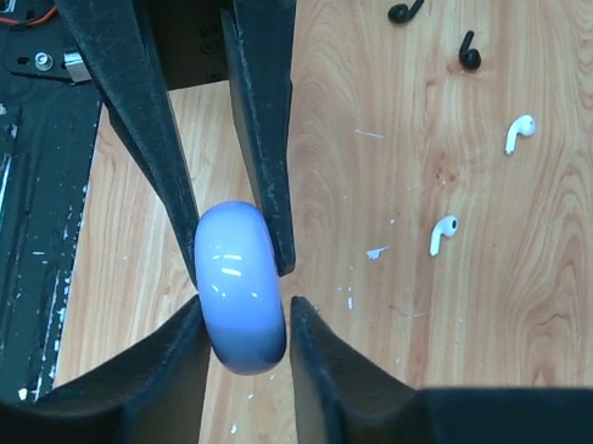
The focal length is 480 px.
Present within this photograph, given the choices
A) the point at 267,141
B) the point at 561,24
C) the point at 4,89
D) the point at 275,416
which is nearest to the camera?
the point at 267,141

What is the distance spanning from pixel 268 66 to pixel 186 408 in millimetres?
85

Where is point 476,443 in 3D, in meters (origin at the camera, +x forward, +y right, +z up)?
(0.032, 0.012, -0.015)

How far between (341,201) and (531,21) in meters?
0.217

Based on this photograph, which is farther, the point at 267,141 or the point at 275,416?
the point at 275,416

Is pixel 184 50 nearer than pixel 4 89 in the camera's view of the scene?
Yes

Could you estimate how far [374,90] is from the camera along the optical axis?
384mm

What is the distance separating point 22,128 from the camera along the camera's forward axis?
14.24 inches

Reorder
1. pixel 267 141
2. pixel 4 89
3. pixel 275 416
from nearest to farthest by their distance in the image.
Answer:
pixel 267 141 → pixel 275 416 → pixel 4 89

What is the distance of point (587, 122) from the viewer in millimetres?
388

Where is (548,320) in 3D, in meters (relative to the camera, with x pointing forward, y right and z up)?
(0.360, 0.188, -0.074)

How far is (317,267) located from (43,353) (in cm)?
21.5

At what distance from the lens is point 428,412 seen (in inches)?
1.30

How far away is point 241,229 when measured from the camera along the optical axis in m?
0.122

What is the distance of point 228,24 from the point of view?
126mm

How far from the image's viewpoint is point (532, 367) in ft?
1.158

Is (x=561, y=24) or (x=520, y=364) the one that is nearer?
(x=520, y=364)

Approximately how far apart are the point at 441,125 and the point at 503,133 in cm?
4.9

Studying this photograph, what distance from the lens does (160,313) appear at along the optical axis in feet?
1.136

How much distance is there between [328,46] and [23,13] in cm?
24.6

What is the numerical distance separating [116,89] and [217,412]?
27.9 centimetres

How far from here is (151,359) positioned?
3.57 inches

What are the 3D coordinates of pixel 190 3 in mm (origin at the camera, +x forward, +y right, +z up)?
(134, -30, 61)
